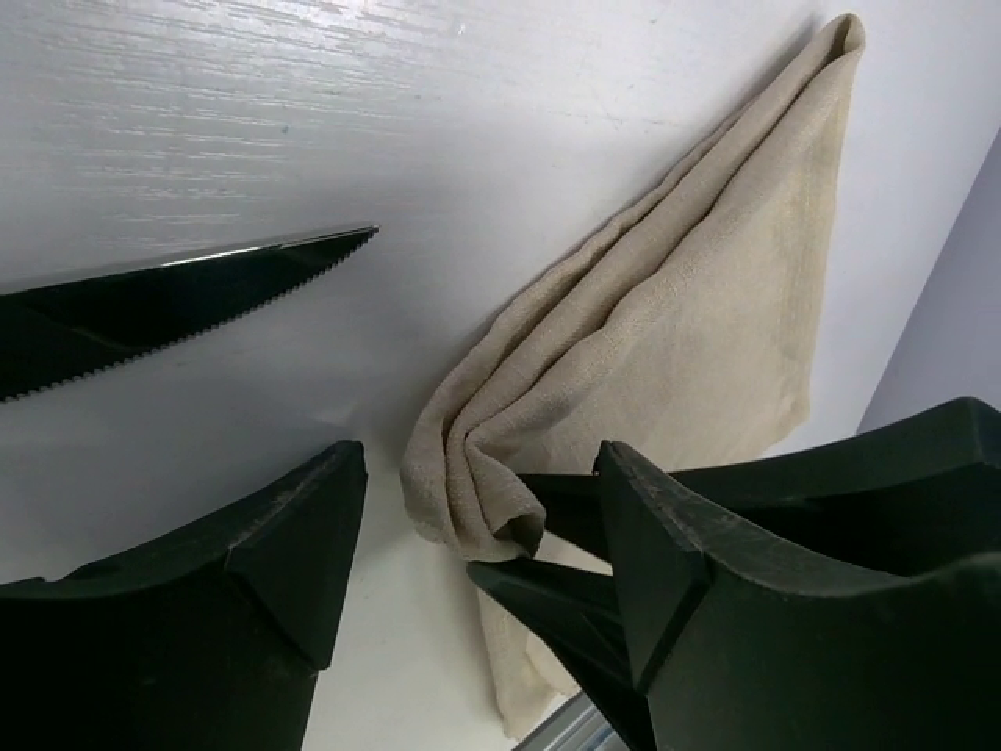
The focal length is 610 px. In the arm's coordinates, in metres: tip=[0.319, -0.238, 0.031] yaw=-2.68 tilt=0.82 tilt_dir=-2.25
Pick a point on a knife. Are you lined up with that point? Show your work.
Knife: at (71, 327)
Where the gripper would land if lowered vertically: (436, 421)
Gap right in the picture: about -0.066 m
Gap up in the picture: about 0.051 m
Picture right, in the arm's axes = (cos(yaw), sin(yaw)) = (cos(-2.68), sin(-2.68)) = (-0.895, -0.445)
Picture up, in the arm's axes = (-sin(yaw), cos(yaw)) = (0.445, -0.895)
Move = gap right * picture right + gap up * picture up = -0.066 * (-0.895, -0.445) + 0.051 * (0.445, -0.895) = (0.082, -0.016) m
Target = tip + move = (0.319, -0.238) + (0.082, -0.016) = (0.401, -0.254) m
Length of the move = sqrt(0.082^2 + (-0.016)^2) = 0.084 m
Lined up (within 0.02 m)? 0.084 >= 0.02, so no
